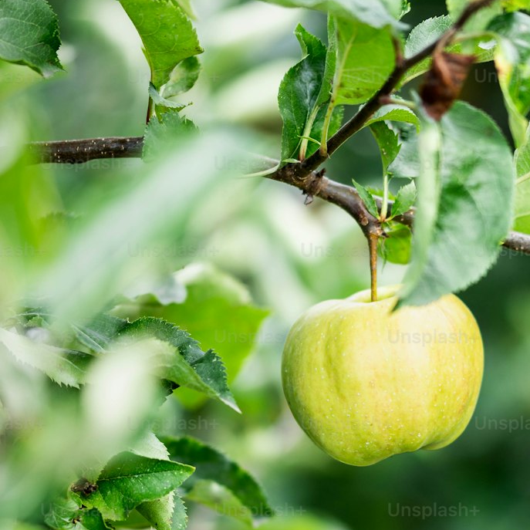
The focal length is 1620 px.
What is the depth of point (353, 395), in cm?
58.7
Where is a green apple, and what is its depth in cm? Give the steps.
Position in the image: (383, 375)
Endpoints: (284, 386), (482, 361)
Apparent span = sqrt((482 - 284)^2 + (386 - 361)^2) = 200 px
Actual span: about 7.3 cm
Depth = focal length * actual span / apparent span = 1620 * 7.3 / 200 = 59.1 cm
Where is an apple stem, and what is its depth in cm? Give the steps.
Position in the image: (374, 264)
Endpoints: (373, 229), (374, 301)
Apparent span = sqrt((374 - 373)^2 + (301 - 229)^2) = 72 px
Actual span: about 2.6 cm
Depth = focal length * actual span / apparent span = 1620 * 2.6 / 72 = 58.5 cm
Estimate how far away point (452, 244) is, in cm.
47.1
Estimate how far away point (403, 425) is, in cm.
59.3
